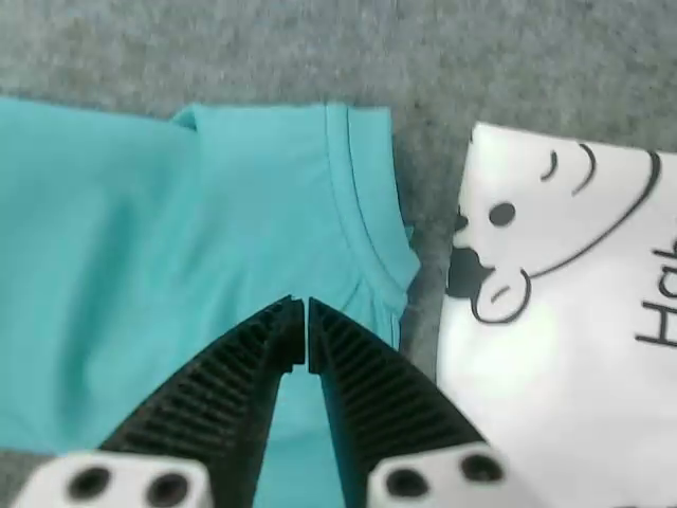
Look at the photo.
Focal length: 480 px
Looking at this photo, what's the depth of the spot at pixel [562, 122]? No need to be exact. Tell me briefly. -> 20cm.
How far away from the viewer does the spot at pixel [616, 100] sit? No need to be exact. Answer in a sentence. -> The depth is 20cm.
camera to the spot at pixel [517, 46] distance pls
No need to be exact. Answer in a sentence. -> It's about 20cm away.
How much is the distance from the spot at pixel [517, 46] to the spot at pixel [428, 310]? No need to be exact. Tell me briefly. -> About 12cm.
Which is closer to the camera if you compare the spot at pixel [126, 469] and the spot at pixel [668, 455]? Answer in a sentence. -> That's the spot at pixel [126, 469].
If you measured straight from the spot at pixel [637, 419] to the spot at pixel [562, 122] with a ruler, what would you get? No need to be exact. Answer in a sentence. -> They're about 13cm apart.
